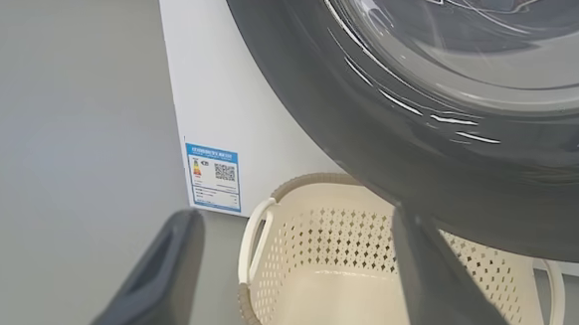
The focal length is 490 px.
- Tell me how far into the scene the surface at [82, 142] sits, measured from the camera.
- 76.9cm
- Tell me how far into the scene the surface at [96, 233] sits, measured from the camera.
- 63.8cm
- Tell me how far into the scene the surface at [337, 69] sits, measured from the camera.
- 41.3cm
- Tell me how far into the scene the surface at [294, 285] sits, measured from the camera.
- 58.6cm
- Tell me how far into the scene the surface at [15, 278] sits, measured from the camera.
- 58.3cm
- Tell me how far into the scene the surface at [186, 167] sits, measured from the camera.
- 61.1cm
